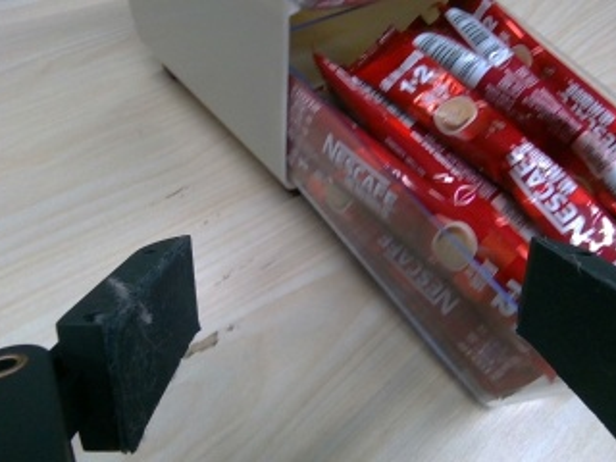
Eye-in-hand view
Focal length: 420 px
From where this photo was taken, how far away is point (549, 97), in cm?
roughly 16.7 cm
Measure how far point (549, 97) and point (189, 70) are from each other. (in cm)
roughly 17.6 cm
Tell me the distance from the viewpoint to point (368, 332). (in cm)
roughly 18.2 cm
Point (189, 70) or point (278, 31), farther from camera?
point (189, 70)
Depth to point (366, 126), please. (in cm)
roughly 15.9 cm
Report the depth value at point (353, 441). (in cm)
roughly 15.6 cm
